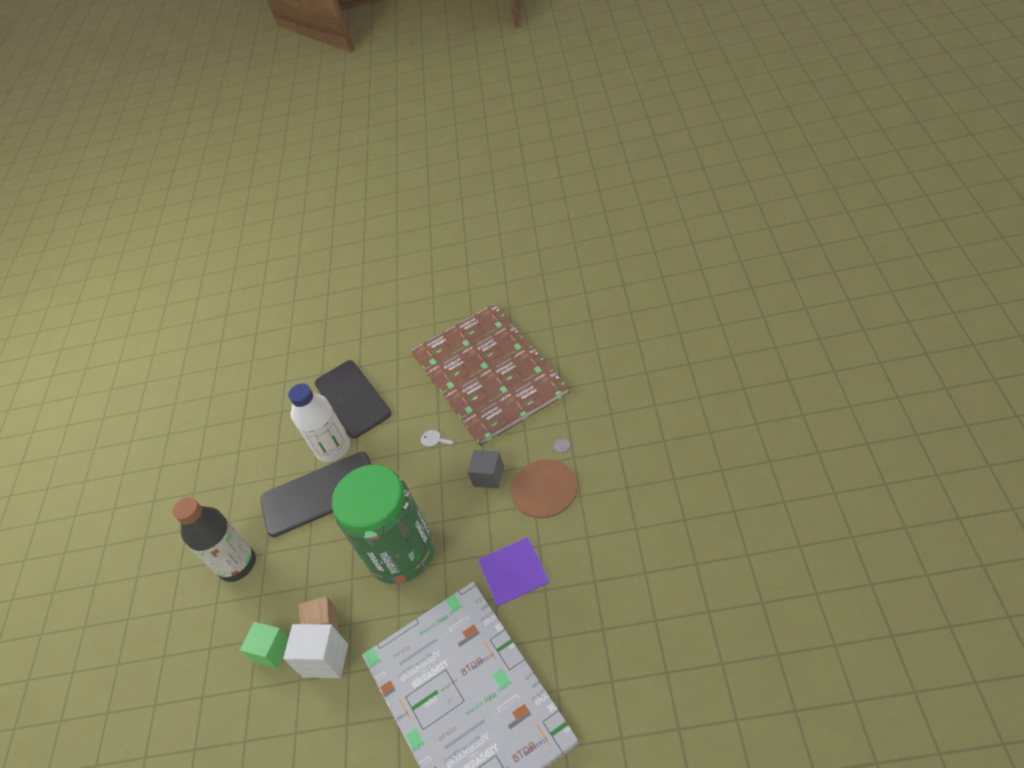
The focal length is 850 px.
(1) Would the bottle located at <214, 540> make it through a 5 inches-wide passage?
Solution: Yes.
(2) Tell me how wide the tile located at <513, 571> is. [inches]
Solution: 2.6 inches.
(3) the block located at <316, 651> broader than 1 inch
Solution: Yes.
